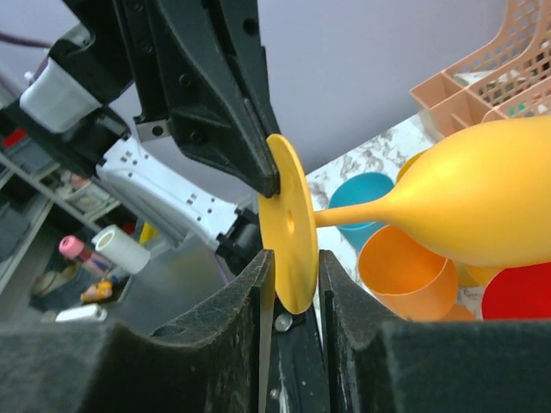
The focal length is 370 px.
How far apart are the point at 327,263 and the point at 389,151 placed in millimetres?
622

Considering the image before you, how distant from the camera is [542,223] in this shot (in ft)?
0.432

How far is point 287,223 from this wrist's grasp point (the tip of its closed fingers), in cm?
1.6

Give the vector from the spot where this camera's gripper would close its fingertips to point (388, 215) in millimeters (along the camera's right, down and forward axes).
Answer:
(37, -16, 1)

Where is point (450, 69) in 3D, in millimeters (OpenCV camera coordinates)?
(298, -234, 608)

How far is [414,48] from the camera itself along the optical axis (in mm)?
686

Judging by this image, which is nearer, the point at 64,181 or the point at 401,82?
the point at 401,82

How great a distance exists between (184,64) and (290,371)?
1.438 ft

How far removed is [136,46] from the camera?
191 mm

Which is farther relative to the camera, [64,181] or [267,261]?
[64,181]

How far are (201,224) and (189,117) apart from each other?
344 mm

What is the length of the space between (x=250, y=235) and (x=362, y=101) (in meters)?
0.393

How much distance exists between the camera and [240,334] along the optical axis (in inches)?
3.22

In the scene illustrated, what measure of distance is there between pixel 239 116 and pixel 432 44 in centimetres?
66.4

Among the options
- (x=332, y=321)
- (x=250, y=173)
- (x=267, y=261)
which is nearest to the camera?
(x=332, y=321)

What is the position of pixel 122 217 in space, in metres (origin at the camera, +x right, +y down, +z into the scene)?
(-1.020, 0.073, 2.619)

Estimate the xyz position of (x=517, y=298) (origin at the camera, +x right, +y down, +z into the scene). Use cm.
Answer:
(18.8, 7.1, 27.1)

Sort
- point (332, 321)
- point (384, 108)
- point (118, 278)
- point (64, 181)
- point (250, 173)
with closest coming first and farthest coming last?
point (332, 321) < point (250, 173) < point (384, 108) < point (118, 278) < point (64, 181)

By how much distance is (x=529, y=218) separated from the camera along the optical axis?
5.18 inches

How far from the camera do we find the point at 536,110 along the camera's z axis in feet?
1.632

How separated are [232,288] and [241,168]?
0.287 feet

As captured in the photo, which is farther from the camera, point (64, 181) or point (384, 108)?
point (64, 181)

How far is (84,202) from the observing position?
2452 millimetres

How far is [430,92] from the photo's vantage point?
0.624 metres

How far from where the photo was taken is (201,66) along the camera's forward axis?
168 millimetres

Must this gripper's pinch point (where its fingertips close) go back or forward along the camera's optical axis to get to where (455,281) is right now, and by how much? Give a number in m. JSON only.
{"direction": "forward", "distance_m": 0.170}

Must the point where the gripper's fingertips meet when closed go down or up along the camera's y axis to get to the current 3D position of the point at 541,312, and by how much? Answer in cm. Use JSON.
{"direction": "down", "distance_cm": 6.4}
